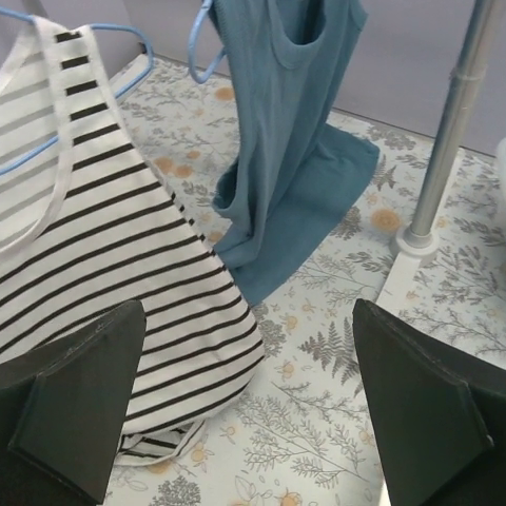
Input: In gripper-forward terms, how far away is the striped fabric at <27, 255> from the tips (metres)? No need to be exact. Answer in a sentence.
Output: The remaining forward travel before the fingers are even with the striped fabric at <27, 255> is 0.11 metres.
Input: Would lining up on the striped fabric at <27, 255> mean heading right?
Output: No.
